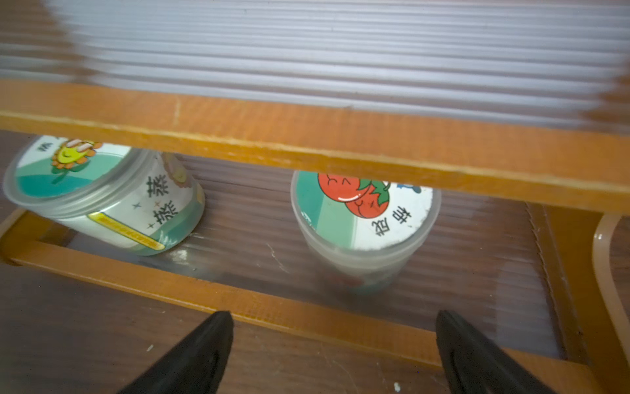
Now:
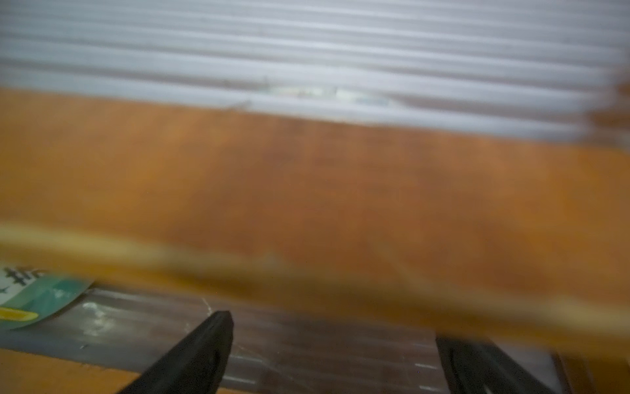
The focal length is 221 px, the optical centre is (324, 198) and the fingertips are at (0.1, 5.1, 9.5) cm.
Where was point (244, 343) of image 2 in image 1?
[295, 274]
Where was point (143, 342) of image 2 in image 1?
[230, 270]
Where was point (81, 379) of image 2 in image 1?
[198, 287]
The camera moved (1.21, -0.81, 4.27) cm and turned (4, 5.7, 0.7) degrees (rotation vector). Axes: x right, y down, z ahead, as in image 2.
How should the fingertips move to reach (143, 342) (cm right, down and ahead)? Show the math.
Match in image 1: (230, 270)
Lens distortion: small
Without the rotation = (230, 270) rotated by (-4, -5.7, -0.7) degrees = (201, 293)
Parallax in x = 201 − 143 = 58 px
Pixels from centre = 201 − 324 = -123 px
Depth = (focal length × move right − pixels from centre × move ahead) ÷ parallax = (221 × 1.21 − (-123) × 4.27) ÷ 58 = (267.41 − (-525.21)) ÷ 58 = 792.62 ÷ 58 = 13.7 cm
Right of the camera ≈ -11.3 cm
Down from the camera ≈ 8.4 cm
From the fingertips = (right, down, depth) − fingertips = (-11.3, 8.4, 13.7) − (0.1, 5.1, 9.5) = (-11.4, 3.3, 4.2) cm
Would the fingertips close on that exact spot? no
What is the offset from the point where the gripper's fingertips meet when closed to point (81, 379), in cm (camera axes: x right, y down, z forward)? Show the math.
Match in image 1: (198, 287)
Lens distortion: small
Without the rotation = (198, 287) rotated by (-4, -5.7, -0.7) degrees = (163, 314)
Parallax in x = 163 − 81 = 82 px
Pixels from centre = 163 − 324 = -161 px
Depth = (focal length × move right − pixels from centre × move ahead) ÷ parallax = (221 × 1.21 − (-161) × 4.27) ÷ 82 = (267.41 − (-687.47)) ÷ 82 = 954.88 ÷ 82 = 11.6 cm
Right of the camera ≈ -12.8 cm
Down from the camera ≈ 8.9 cm
From the fingertips = (right, down, depth) − fingertips = (-12.8, 8.9, 11.6) − (0.1, 5.1, 9.5) = (-12.9, 3.8, 2.1) cm
Would the fingertips close on that exact spot? no
